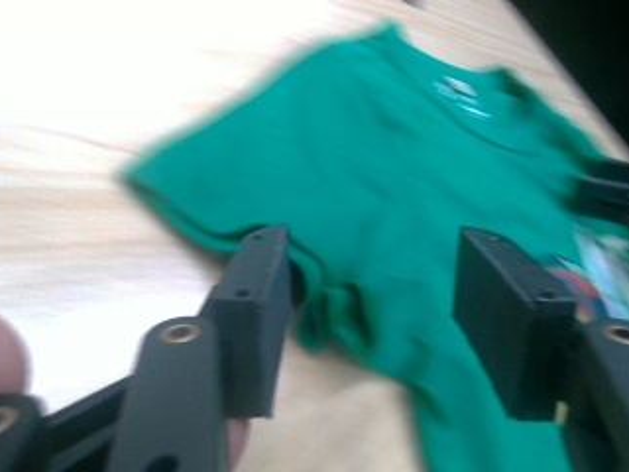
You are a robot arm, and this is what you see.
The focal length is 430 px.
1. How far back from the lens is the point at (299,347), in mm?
126 millimeters
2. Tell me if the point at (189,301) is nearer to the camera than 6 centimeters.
No
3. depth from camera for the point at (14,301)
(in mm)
97 millimeters
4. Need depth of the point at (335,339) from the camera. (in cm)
12.6 centimeters
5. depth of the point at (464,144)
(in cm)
24.3 centimeters
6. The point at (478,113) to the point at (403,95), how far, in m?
0.074 meters
